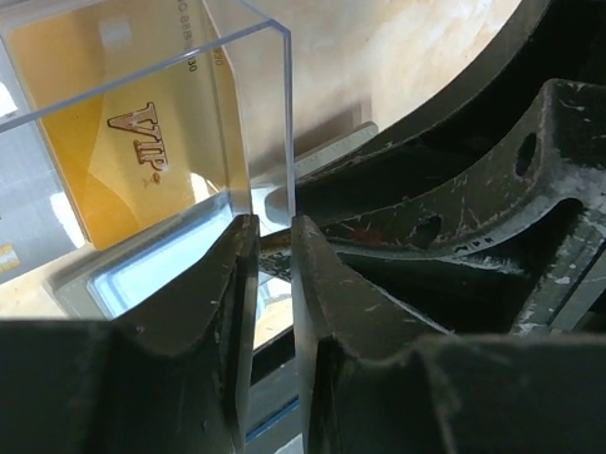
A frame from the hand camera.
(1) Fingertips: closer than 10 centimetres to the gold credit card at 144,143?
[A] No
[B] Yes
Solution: [B] Yes
